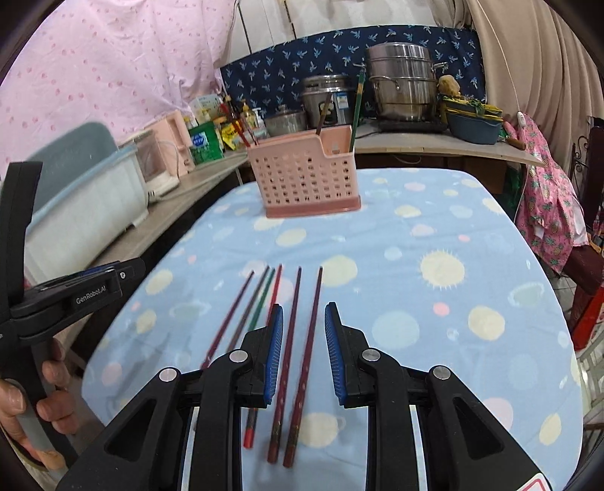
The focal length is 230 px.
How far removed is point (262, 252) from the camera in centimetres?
36.5

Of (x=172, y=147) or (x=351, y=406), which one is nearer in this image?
(x=351, y=406)

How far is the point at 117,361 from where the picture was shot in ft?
0.775

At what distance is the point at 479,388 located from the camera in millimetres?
136

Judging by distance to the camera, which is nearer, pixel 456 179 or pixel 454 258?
pixel 454 258

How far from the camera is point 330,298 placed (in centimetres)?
26.5

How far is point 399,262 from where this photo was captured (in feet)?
0.927

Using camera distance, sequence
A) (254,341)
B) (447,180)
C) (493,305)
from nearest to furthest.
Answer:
(254,341) < (493,305) < (447,180)

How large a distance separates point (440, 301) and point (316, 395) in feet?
0.530

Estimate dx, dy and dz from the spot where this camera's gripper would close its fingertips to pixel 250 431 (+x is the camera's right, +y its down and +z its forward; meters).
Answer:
(-0.047, 0.118, 0.028)

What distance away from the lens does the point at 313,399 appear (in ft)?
0.583

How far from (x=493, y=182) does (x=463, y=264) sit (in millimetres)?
690

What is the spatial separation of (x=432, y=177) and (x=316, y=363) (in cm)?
47.4

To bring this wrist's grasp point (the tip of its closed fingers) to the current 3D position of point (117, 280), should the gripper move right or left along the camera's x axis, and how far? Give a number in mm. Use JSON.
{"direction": "left", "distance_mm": 124}

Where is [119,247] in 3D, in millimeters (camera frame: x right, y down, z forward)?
(-395, -14, 389)

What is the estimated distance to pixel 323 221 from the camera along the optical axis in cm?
39.6

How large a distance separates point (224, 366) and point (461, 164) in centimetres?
88.1

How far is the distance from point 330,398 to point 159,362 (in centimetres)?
21.4

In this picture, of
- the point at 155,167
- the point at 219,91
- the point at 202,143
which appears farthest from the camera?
the point at 219,91

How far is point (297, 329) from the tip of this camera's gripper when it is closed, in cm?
12.1

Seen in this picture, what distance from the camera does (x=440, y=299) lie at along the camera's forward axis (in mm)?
223

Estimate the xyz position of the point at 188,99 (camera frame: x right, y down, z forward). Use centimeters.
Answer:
(-59.5, -79.6, 90.6)

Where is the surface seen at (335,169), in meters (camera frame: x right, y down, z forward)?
(0.053, -0.139, 0.368)

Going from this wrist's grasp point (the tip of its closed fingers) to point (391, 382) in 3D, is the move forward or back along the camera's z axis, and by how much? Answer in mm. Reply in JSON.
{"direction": "back", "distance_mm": 67}

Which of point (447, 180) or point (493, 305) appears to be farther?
point (447, 180)

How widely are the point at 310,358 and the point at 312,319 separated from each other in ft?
0.155

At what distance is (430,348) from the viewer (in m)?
0.185
